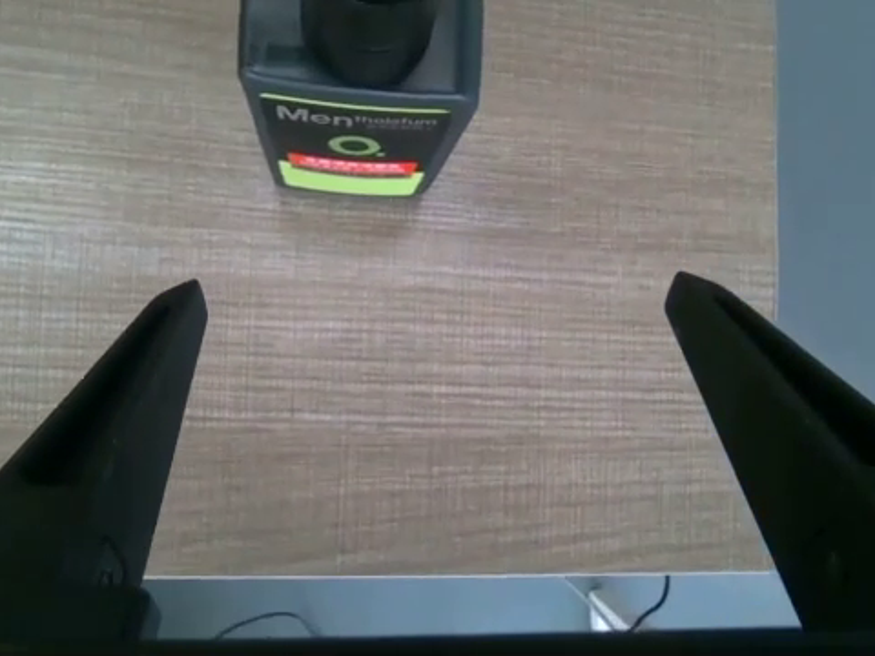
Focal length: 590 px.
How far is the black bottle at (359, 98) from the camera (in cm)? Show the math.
Real span ≈ 6.0 cm
Endpoints: (247, 98), (478, 98)
Apparent span = 478 - 247 = 231 px
Distance = focal length * real span / apparent span = 590 * 6.0 / 231 = 15.3 cm
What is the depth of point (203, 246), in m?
0.24
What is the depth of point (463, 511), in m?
0.24
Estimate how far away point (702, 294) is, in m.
0.11
